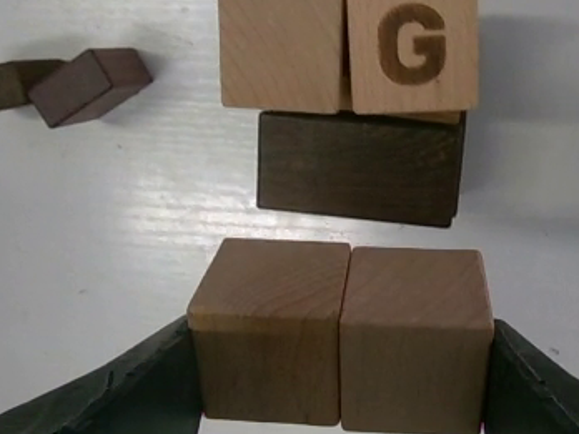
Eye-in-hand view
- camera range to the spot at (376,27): 0.153 m
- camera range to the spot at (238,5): 0.160 m
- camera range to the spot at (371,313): 0.130 m
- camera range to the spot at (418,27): 0.150 m
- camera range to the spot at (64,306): 0.284 m
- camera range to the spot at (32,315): 0.289 m
